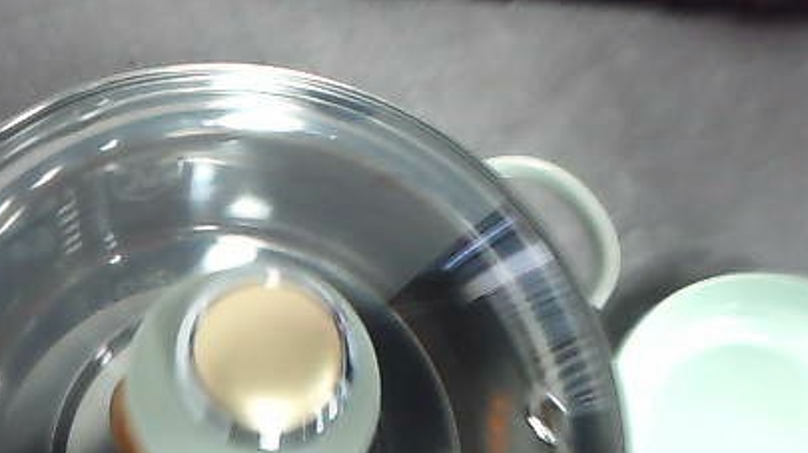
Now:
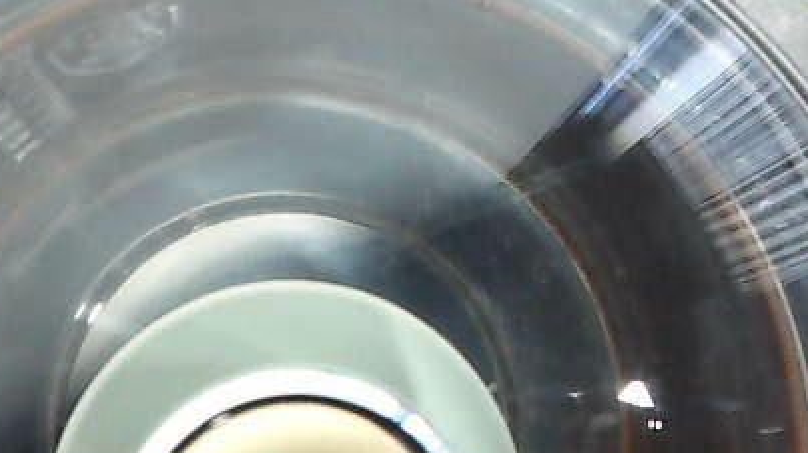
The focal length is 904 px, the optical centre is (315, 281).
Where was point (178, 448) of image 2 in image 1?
[215, 300]
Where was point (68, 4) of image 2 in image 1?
[134, 147]
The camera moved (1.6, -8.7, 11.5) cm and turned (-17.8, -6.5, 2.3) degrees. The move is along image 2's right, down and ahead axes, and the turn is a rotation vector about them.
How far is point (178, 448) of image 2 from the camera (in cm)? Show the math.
In image 1: (215, 300)
Lens distortion: small
Corrected for the turn = (215, 300) rotated by (17.8, 6.5, -2.3) degrees = (312, 14)
Disparity in y = 14 − 448 = -434 px
Pixels from centre = 14 − 281 = -267 px
Depth = (focal length × move down − pixels from centre × move ahead) ÷ disparity = (904 × (-8.7) − (-267) × 11.5) ÷ (-434) = (-7864.8 − (-3070.5)) ÷ (-434) = -4794.3 ÷ (-434) = 11.0 cm
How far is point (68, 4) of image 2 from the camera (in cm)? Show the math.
In image 1: (134, 147)
Lens distortion: small
Corrected for the turn = (134, 147) rotated by (17.8, 6.5, -2.3) degrees = (215, -153)
Disparity in y = -153 − 4 = -157 px
Pixels from centre = -153 − 281 = -434 px
Depth = (focal length × move down − pixels from centre × move ahead) ÷ disparity = (904 × (-8.7) − (-434) × 11.5) ÷ (-157) = (-7864.8 − (-4991)) ÷ (-157) = -2873.8 ÷ (-157) = 18.3 cm
